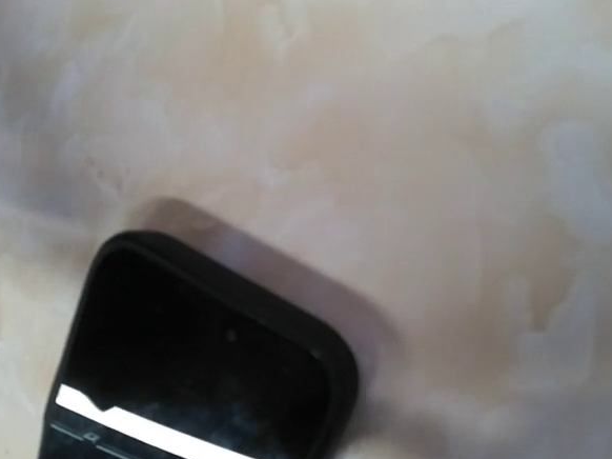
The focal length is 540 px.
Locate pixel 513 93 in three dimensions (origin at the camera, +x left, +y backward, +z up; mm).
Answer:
(-42, -104, 28)

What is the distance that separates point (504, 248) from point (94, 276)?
10.1 centimetres

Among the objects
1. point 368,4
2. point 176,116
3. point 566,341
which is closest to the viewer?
point 566,341

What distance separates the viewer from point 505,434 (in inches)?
4.03

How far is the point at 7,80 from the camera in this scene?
17.7cm

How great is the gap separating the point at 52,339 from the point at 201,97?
92 millimetres

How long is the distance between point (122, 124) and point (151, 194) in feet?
0.079

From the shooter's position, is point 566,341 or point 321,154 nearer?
point 566,341

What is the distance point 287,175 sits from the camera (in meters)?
0.126

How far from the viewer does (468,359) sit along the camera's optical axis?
0.106m

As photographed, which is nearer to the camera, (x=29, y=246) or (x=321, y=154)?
(x=321, y=154)

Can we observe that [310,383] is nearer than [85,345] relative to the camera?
Yes

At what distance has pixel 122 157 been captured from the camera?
0.149 meters

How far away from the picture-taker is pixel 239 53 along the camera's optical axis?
13.3cm

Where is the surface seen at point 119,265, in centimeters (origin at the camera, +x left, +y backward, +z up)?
(4.8, -13.2, -0.9)

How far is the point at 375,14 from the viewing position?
0.117 m

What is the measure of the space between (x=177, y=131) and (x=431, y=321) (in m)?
0.082

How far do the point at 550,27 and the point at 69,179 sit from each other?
0.139 m

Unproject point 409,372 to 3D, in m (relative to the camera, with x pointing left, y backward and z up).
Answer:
(-0.022, -0.112, -0.031)

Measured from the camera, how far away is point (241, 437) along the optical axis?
0.377 ft

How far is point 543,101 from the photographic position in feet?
0.333

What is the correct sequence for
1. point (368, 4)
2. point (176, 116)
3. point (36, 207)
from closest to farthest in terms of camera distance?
1. point (368, 4)
2. point (176, 116)
3. point (36, 207)

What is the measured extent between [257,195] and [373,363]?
48 millimetres
